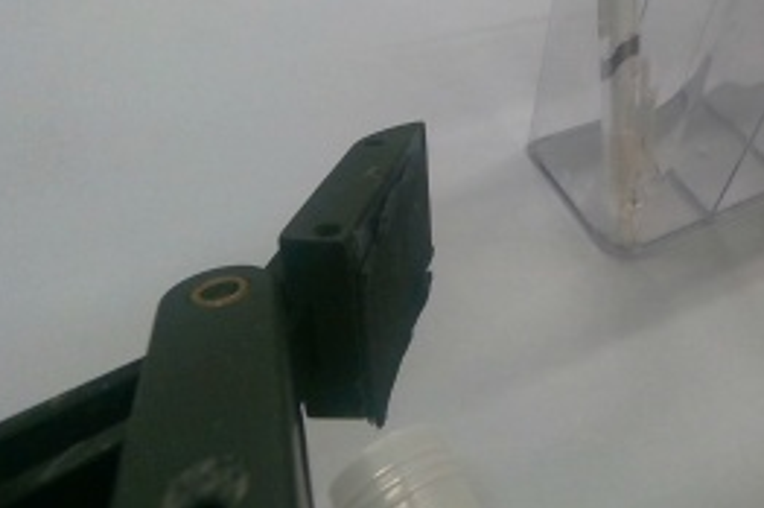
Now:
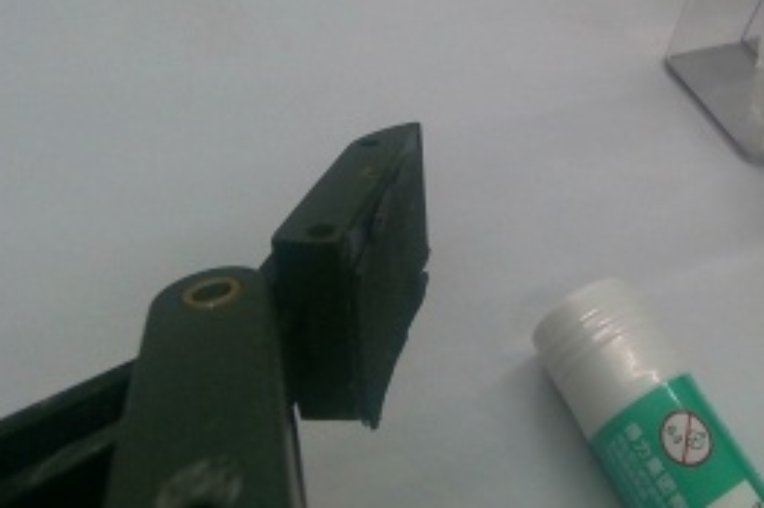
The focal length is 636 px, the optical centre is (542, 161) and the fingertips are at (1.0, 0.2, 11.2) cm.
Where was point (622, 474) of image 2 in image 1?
out of view
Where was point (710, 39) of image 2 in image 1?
[571, 118]
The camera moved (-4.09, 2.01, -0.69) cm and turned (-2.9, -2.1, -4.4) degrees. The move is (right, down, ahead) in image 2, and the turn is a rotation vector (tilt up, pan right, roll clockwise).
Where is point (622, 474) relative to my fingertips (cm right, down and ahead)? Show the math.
Same point in image 1: out of view, so can't triangulate
Depth ≈ 12.3 cm
Right of the camera = (x - centre x) × depth / focal length = (622 - 542) × 12.3 / 636 = 1.5 cm
Down from the camera = (y - centre y) × depth / focal length = (474 - 161) × 12.3 / 636 = 6.1 cm
From the fingertips = (right, down, depth) - fingertips = (1.5, 6.1, 12.3) - (1.0, 0.2, 11.2) = (0.5, 5.9, 1.1) cm
Between the fingers? no
